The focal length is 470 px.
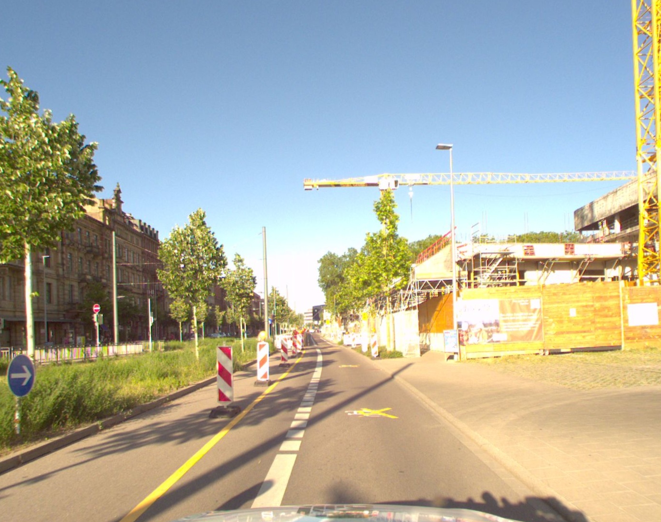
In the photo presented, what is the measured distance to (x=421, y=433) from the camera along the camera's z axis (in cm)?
645

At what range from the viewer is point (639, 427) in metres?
5.73

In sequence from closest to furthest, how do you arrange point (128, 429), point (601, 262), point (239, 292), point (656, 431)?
point (656, 431)
point (128, 429)
point (239, 292)
point (601, 262)

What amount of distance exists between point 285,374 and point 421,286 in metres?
14.6

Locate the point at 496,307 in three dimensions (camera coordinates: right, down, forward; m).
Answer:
(6.53, 1.84, 18.23)

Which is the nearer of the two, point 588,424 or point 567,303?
point 588,424

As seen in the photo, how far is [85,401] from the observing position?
721 centimetres

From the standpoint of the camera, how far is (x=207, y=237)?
17.9 metres

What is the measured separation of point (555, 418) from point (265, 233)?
109 feet

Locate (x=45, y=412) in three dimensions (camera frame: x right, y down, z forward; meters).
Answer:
(-4.14, 2.18, 6.52)

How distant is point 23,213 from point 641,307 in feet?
66.8

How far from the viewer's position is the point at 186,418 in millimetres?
7707

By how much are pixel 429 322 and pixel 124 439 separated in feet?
78.9

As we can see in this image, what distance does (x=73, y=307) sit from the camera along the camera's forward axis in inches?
2154

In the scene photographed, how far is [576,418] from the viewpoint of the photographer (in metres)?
6.52

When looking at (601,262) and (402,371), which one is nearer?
(402,371)

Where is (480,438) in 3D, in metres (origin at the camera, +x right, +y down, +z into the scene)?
(2.00, 2.33, 5.96)

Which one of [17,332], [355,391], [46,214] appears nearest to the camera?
[46,214]

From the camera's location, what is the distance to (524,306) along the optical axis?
59.5 ft

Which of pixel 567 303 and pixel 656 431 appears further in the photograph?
pixel 567 303

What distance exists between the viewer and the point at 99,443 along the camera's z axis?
19.8 ft

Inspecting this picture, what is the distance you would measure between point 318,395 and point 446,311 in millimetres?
15458

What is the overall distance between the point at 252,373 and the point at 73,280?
4961 cm
